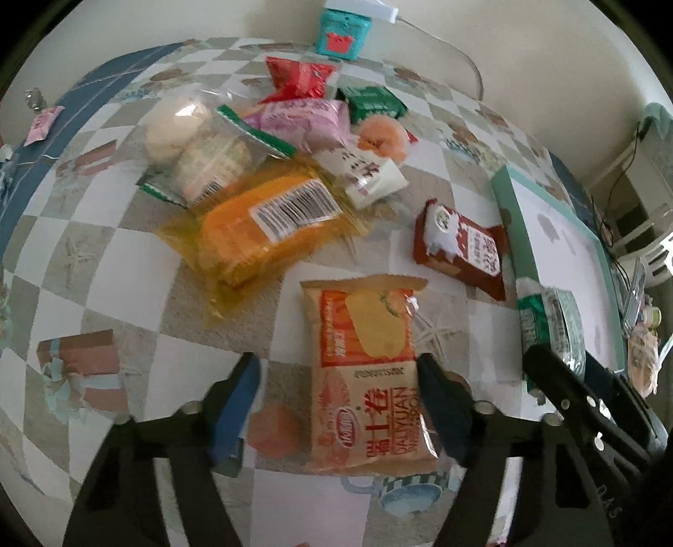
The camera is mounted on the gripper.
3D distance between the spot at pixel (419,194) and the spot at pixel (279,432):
20.7 centimetres
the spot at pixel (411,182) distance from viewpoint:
20.8 centimetres
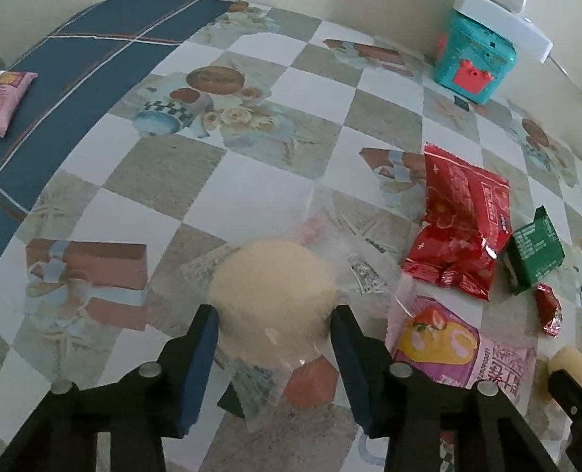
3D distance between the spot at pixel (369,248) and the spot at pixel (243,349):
9.5 centimetres
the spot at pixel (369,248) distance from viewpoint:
18.0 centimetres
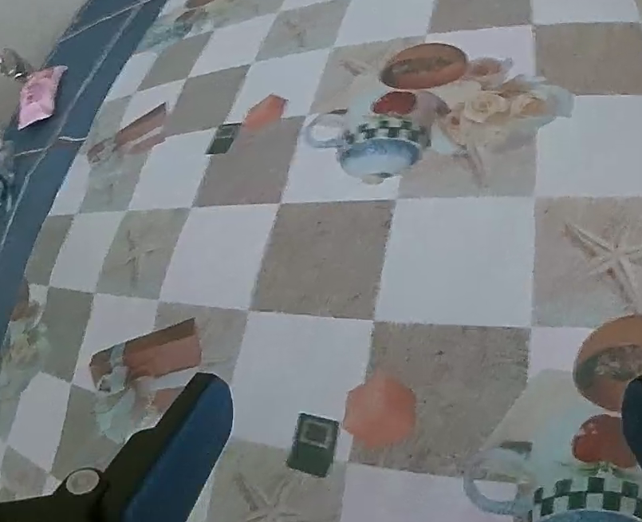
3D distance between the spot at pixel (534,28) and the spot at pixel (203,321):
25.1 centimetres
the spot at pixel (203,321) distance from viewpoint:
25.3 centimetres
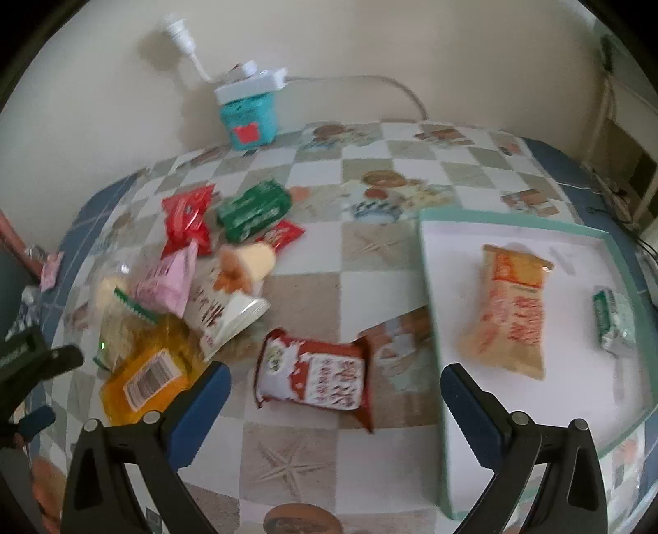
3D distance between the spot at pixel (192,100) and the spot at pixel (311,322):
47.7 centimetres
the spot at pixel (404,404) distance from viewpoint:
15.1 centimetres
